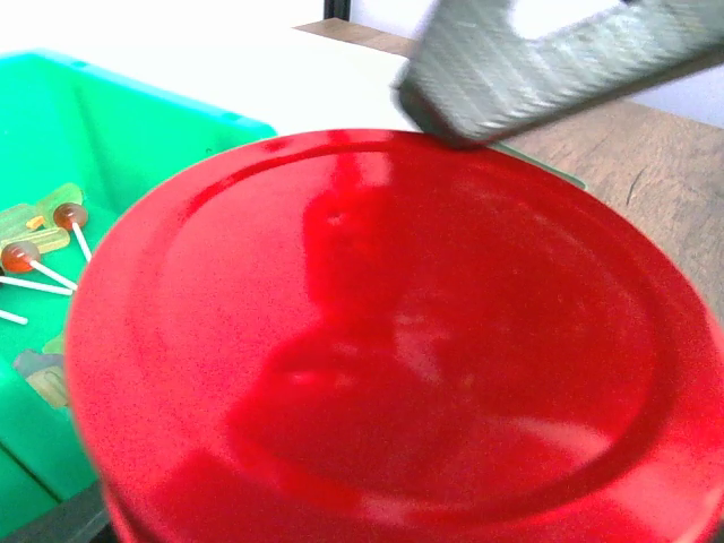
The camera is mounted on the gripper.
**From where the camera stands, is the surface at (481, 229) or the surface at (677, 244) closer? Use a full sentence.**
Of the surface at (481, 229) and the surface at (677, 244), the camera is closer to the surface at (481, 229).

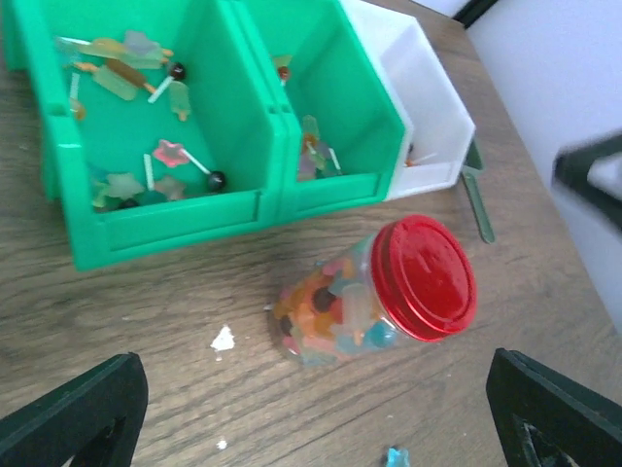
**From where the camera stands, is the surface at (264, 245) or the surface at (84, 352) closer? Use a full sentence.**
Of the surface at (264, 245) and the surface at (84, 352), the camera is closer to the surface at (84, 352).

